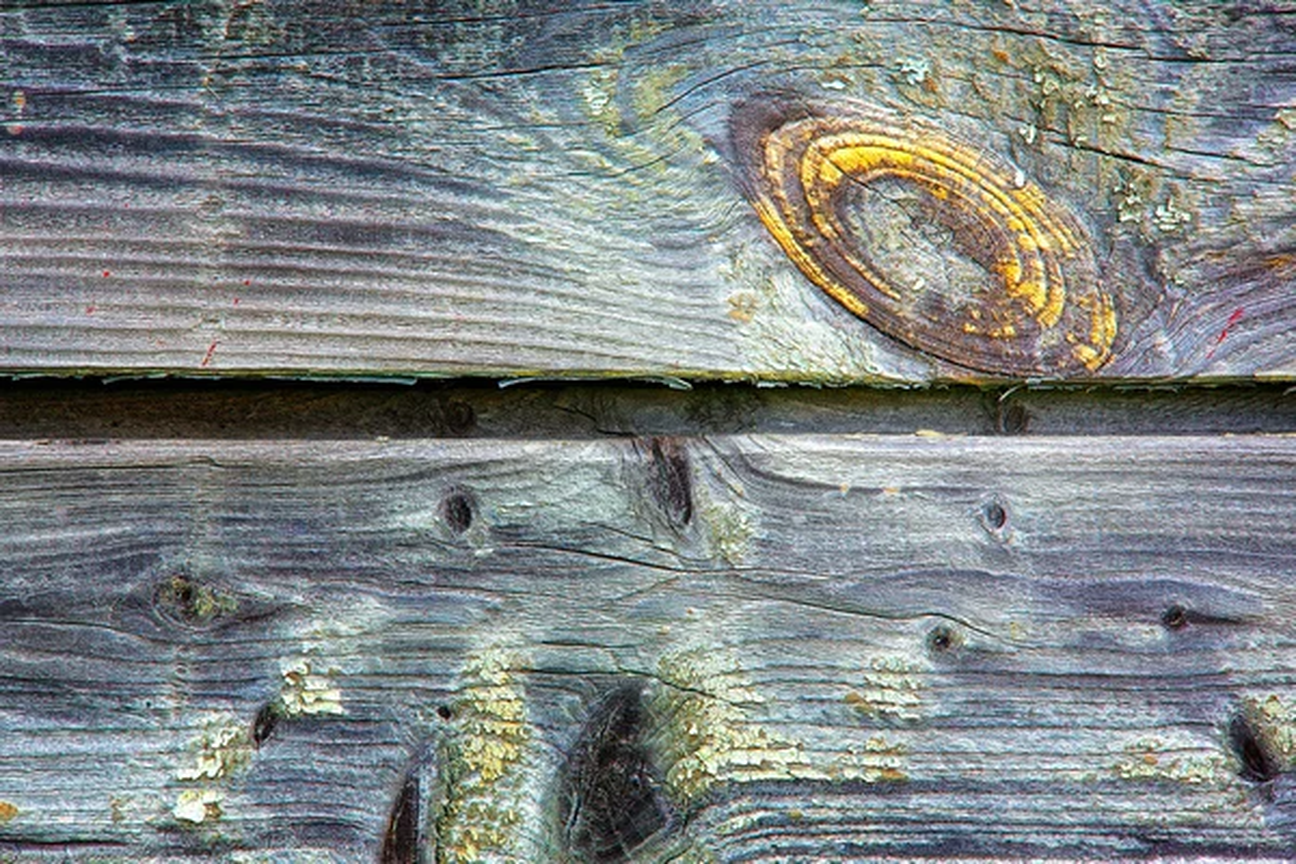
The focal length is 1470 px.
Hey, how wide's the yellow wood knot?
Answer:
1.6 in.
Could you tell me how long the yellow wood knot is in the real world?
Answer:
3.5 in.
